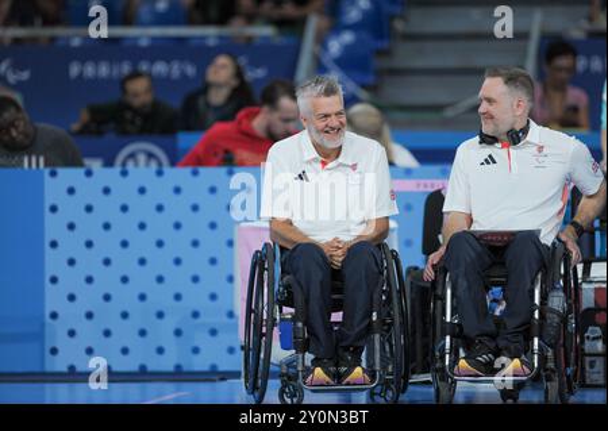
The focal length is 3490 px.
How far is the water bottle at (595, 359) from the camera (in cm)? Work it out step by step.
Opposite edges: (593, 325), (594, 386)
True span: about 29.2 cm
Span in the image = sqrt((594 - 593)^2 + (386 - 325)^2) = 61 px
Distance = focal length * true span / span in the image = 3490 * 29.2 / 61 = 1670.6 cm
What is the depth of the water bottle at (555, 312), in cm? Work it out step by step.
Opposite edges: (559, 284), (548, 345)
True span: about 25.3 cm
Span in the image = sqrt((559 - 548)^2 + (345 - 284)^2) = 62 px
Distance = focal length * true span / span in the image = 3490 * 25.3 / 62 = 1424.1 cm
